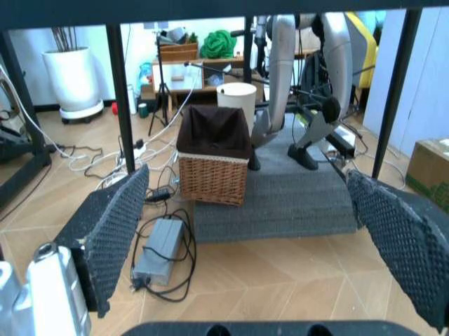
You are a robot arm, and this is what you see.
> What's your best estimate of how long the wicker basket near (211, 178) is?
It comes to about 28.9 centimetres.
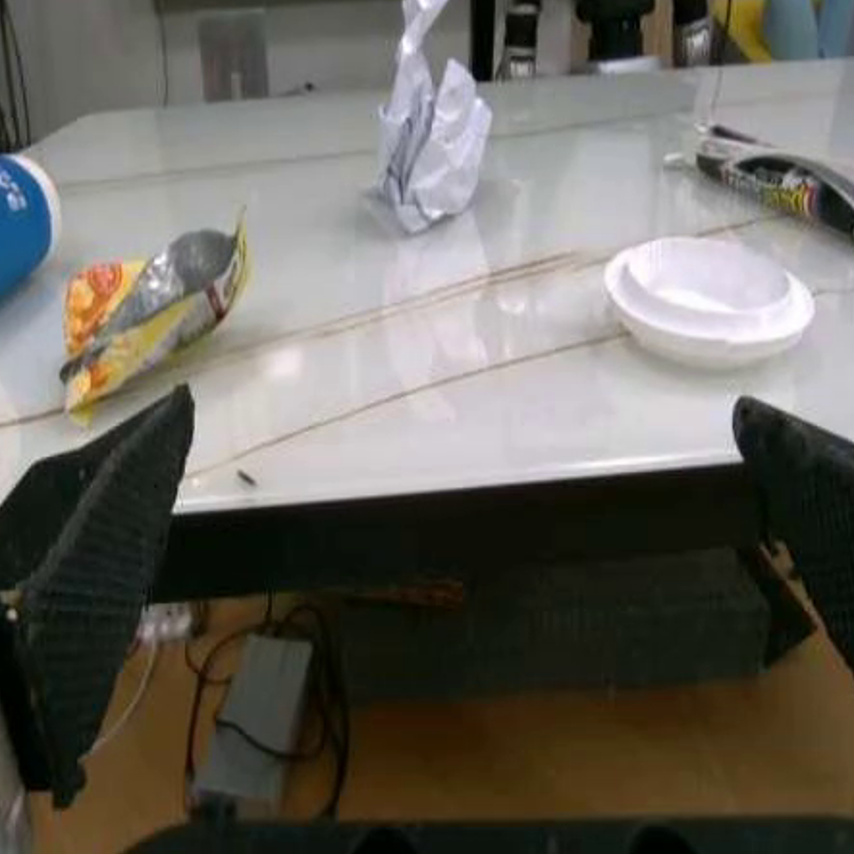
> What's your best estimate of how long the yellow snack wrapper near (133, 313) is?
It comes to about 9.4 centimetres.
